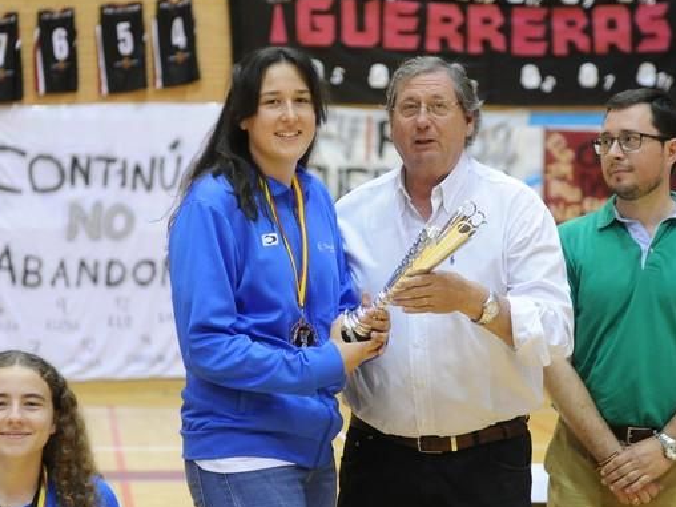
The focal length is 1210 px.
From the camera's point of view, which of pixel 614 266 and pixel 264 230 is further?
pixel 614 266

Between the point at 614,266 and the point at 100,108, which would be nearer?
the point at 614,266

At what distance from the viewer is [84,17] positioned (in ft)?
38.3

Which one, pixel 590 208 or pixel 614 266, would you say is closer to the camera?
pixel 614 266

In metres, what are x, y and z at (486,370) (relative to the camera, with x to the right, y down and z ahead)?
(0.39, 0.31, 3.21)

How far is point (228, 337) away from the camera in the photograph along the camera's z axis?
272 cm

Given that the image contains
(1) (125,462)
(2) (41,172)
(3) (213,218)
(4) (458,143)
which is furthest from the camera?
(2) (41,172)

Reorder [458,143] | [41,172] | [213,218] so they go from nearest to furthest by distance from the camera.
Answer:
[213,218], [458,143], [41,172]

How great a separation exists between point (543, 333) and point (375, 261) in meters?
0.53

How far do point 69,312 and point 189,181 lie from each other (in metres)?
9.13

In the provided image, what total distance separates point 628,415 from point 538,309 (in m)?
0.78

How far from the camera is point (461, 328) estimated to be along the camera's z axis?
3215 millimetres

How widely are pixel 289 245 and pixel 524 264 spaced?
0.68 m

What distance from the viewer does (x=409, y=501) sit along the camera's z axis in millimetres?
3298

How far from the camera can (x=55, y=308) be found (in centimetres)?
1175

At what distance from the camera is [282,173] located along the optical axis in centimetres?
300

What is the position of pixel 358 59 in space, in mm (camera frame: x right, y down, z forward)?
(205, -1931, 12025)

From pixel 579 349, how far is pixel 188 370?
1.44 m

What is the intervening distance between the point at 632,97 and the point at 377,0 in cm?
853

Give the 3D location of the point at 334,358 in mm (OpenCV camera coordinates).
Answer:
(-8, 244, 2824)

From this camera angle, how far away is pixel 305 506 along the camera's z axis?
9.58ft

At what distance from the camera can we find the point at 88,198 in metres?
11.8

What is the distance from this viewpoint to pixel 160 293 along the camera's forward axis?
1190 centimetres
